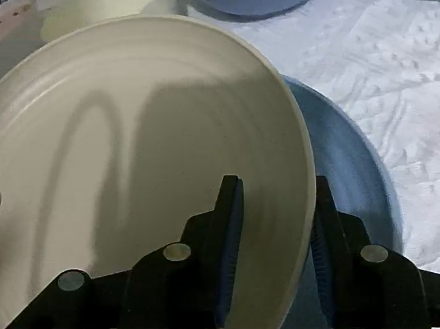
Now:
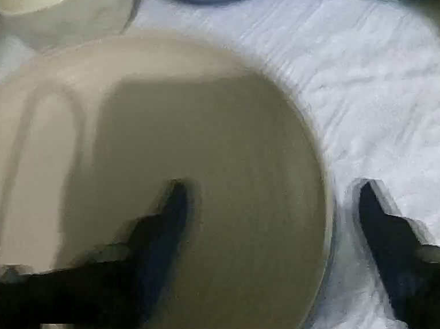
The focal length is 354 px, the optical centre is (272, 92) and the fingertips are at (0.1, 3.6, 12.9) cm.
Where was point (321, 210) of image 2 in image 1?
[386, 215]
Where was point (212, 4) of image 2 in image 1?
[258, 19]
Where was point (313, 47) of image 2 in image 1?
[363, 54]
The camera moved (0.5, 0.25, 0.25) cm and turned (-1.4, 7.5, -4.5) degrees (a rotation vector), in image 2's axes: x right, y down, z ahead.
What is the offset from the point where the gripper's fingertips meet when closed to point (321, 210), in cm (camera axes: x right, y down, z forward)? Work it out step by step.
Match in image 1: (386, 215)
Lens distortion: too large to triangulate
Estimated depth ≈ 13.5 cm
Right of the camera ≈ 1.9 cm
Down from the camera ≈ 4.7 cm
Offset = (right, down, depth) − fingertips = (1.9, 4.7, 13.5) − (0.1, 3.6, 12.9) = (1.8, 1.1, 0.6) cm
Between the fingers? maybe
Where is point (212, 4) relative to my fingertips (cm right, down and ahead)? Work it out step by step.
Match in image 1: (258, 19)
Lens distortion: small
Without the rotation = (258, 19) rotated by (1.4, -7.5, 4.5) degrees = (217, 6)
Parallax in x = 217 − 212 = 5 px, too small to triangulate
Estimated depth ≈ 29.2 cm
Right of the camera ≈ -5.1 cm
Down from the camera ≈ -7.5 cm
Offset = (right, down, depth) − fingertips = (-5.1, -7.5, 29.2) − (0.1, 3.6, 12.9) = (-5.2, -11.1, 16.3) cm
Between the fingers? no
